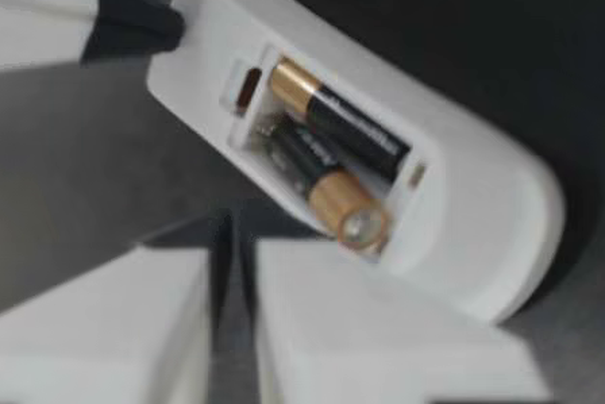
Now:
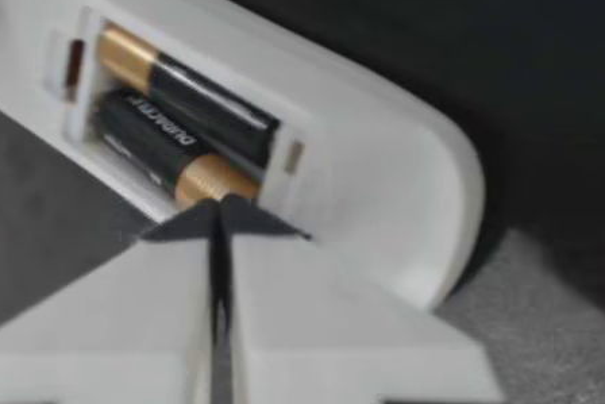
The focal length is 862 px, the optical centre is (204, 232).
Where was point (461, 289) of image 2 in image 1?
[529, 308]
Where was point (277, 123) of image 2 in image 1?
[407, 149]
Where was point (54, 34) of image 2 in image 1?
[238, 61]
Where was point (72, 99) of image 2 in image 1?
[241, 114]
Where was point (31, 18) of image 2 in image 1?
[220, 47]
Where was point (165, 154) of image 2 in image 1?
[310, 165]
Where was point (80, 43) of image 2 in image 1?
[257, 72]
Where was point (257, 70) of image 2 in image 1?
[397, 107]
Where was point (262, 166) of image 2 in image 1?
[391, 182]
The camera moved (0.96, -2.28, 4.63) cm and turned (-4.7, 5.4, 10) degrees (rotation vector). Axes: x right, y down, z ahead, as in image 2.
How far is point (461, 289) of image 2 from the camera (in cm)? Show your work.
Same point in image 1: (529, 308)
Lens distortion: small
Without the rotation = (529, 308) rotated by (4.7, -5.4, -10) degrees = (441, 187)
Parallax in y = 187 - 289 = -102 px
Pixels from centre = 187 - 232 = -45 px
Depth = (focal length × move down - pixels from centre × move ahead) / parallax = (862 × (-2.28) - (-45) × 4.63) / (-102) = (-1965.36 - (-208.35)) / (-102) = -1757.01 / (-102) = 17.2 cm
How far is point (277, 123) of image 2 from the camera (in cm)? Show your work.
Same point in image 1: (407, 149)
Lens distortion: small
Without the rotation = (407, 149) rotated by (4.7, -5.4, -10) degrees = (302, 52)
Parallax in y = 52 - 123 = -71 px
Pixels from centre = 52 - 232 = -180 px
Depth = (focal length × move down - pixels from centre × move ahead) / parallax = (862 × (-2.28) - (-180) × 4.63) / (-71) = (-1965.36 - (-833.4)) / (-71) = -1131.96 / (-71) = 15.9 cm
